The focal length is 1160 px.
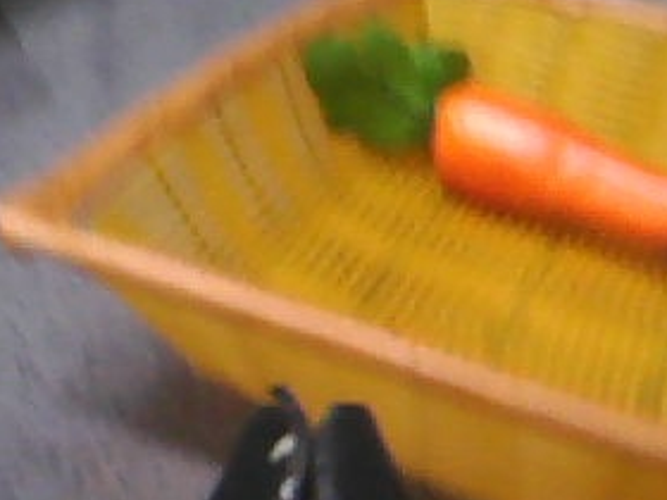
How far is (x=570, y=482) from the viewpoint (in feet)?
0.827

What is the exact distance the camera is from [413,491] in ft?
0.981

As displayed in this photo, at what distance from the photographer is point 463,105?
0.421m

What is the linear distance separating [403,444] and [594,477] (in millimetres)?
52

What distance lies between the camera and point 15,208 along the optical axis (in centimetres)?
28.9

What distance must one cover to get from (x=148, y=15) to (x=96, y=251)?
32.8 centimetres

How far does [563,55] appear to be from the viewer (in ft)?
1.549

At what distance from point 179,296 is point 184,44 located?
30.6cm

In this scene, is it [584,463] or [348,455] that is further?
[584,463]

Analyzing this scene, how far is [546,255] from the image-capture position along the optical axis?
400mm

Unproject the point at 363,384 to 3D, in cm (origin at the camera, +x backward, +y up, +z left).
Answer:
(-26.3, -3.0, -0.7)

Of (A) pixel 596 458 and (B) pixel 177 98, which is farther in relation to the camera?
(B) pixel 177 98

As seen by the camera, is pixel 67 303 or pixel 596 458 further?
pixel 67 303

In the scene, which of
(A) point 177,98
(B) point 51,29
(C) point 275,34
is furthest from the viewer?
(B) point 51,29

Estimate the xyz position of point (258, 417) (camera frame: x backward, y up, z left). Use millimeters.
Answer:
(-111, -16, 7)

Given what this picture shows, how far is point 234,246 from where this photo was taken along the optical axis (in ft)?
1.186

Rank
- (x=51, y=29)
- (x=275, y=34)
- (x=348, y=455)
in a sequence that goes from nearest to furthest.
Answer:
(x=348, y=455), (x=275, y=34), (x=51, y=29)

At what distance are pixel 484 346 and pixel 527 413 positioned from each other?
4.58 inches

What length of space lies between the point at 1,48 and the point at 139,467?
11.05 inches

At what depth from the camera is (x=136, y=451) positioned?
0.308 meters

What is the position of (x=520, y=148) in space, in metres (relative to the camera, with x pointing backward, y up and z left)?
(-0.406, 0.035, -0.065)

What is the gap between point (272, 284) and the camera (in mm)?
366

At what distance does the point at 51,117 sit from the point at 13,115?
1.5cm
